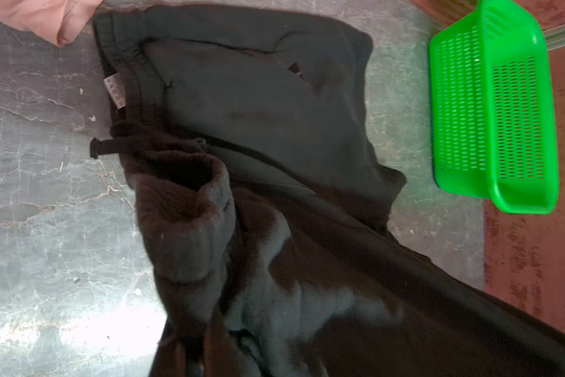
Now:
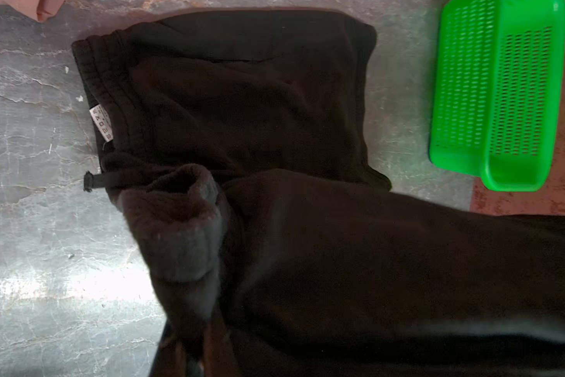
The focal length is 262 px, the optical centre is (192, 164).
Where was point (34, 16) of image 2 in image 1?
[54, 41]
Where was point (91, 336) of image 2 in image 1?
[95, 373]
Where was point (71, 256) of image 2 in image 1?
[77, 279]
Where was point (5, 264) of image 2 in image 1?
[7, 287]
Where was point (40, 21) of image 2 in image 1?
[59, 46]
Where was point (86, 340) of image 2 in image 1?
out of view
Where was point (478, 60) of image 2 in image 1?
[470, 86]
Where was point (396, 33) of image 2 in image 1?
[389, 63]
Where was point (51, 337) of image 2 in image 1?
[51, 373]
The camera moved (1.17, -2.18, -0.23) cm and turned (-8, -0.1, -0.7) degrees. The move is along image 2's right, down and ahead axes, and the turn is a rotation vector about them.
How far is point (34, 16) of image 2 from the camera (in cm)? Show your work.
Match in image 1: (54, 41)
Lens distortion: small, but non-square pixels can throw off triangulation
Depth ≈ 23.7 cm
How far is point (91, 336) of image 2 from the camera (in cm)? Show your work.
Match in image 1: (95, 373)
Lens distortion: small, but non-square pixels can throw off triangulation
Depth ≈ 29.1 cm
